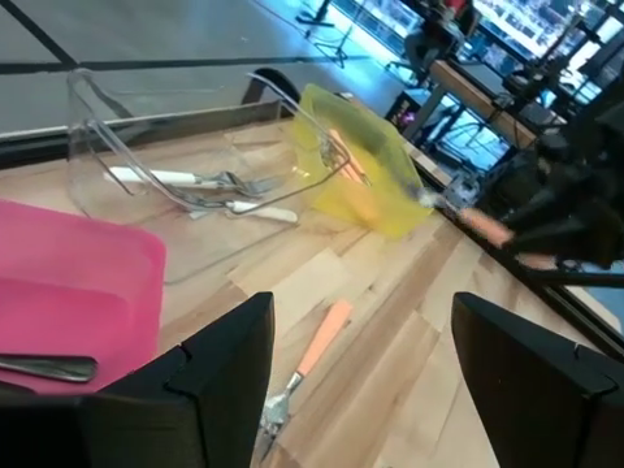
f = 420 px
### Estimate depth: pixel (150, 321).
29.8 centimetres.

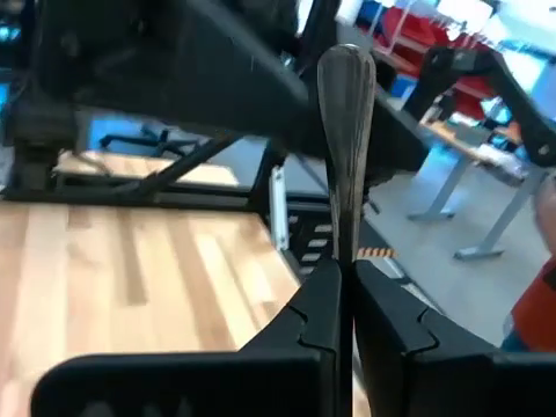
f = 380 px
### Estimate depth: pixel (309, 253).
86.7 centimetres.

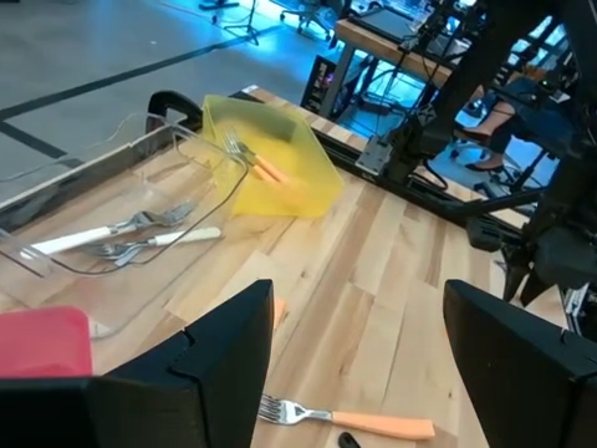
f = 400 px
### Estimate depth: pixel (314, 166).
70.1 centimetres.

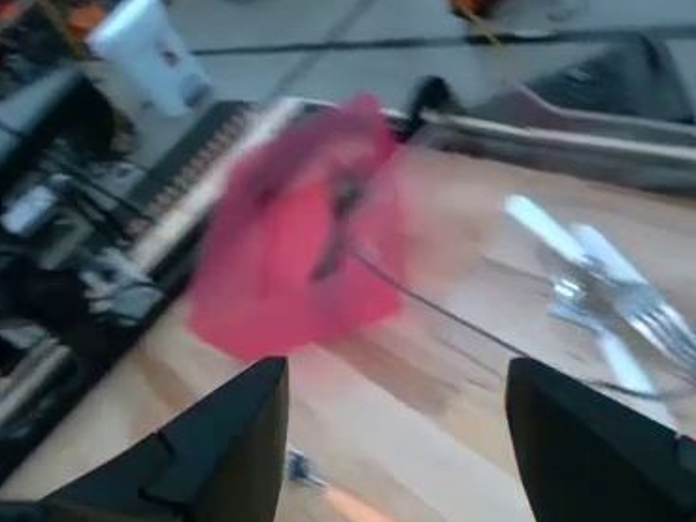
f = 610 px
### Estimate depth: pixel (521, 53).
224.5 centimetres.

